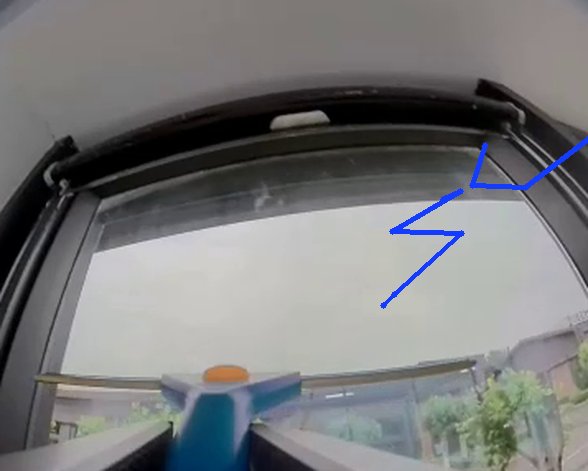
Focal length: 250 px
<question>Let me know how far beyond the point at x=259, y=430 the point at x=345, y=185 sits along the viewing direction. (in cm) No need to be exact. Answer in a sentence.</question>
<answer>The distance from the camera to the point at x=345, y=185 minus the distance to the point at x=259, y=430 comes out to 33 centimetres.</answer>
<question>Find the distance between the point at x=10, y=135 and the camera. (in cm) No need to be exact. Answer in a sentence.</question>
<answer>Looking through the camera, the point at x=10, y=135 is about 25 centimetres away.</answer>
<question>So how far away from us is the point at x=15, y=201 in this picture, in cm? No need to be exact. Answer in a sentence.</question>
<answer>The range from the camera to the point at x=15, y=201 is 22 centimetres.</answer>
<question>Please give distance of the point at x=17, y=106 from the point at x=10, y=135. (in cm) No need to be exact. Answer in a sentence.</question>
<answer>As the crow flies, the point at x=17, y=106 to the point at x=10, y=135 is 7 centimetres.</answer>
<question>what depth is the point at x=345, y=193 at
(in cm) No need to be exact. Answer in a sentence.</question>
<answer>The point at x=345, y=193 is at a depth of 39 centimetres.</answer>
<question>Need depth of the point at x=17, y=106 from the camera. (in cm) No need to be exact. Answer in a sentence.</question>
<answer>From where the picture was taken, the point at x=17, y=106 is about 27 centimetres away.</answer>
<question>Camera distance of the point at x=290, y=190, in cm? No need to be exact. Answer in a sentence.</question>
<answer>The point at x=290, y=190 appears at a camera distance of 40 centimetres.</answer>
